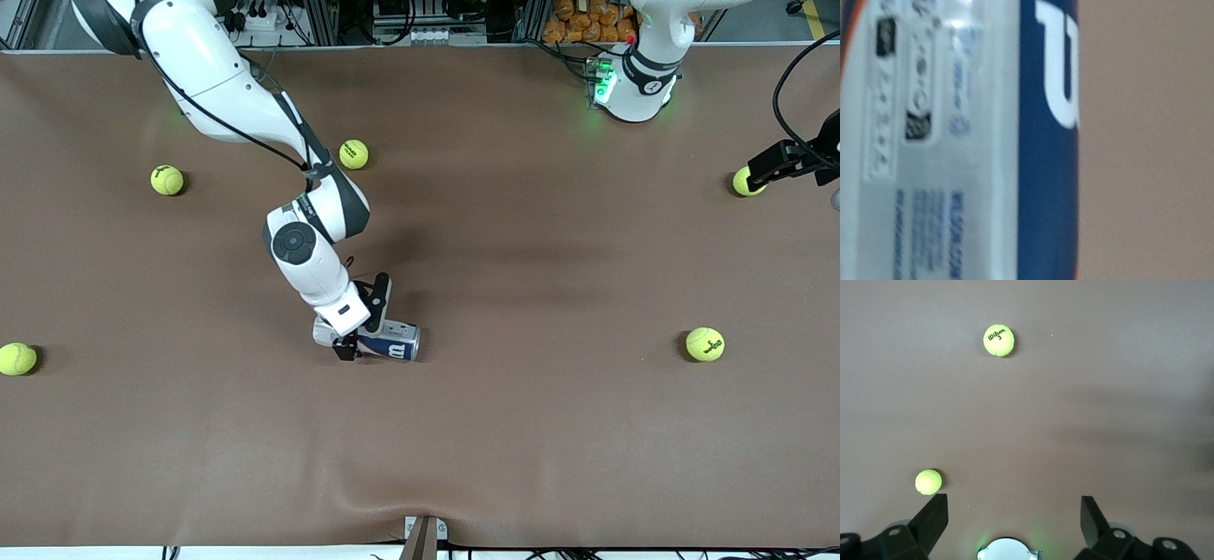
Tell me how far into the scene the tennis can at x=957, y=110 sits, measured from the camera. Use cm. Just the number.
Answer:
9.4
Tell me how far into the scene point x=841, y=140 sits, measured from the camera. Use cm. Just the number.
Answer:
9.9
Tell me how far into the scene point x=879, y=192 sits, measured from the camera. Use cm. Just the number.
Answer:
9.2
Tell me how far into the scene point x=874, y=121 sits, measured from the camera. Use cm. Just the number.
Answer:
9.4
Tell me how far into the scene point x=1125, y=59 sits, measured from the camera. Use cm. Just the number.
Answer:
19.0
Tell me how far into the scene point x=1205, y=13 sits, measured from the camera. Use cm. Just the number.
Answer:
20.4
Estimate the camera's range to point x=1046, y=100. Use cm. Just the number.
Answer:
10.3
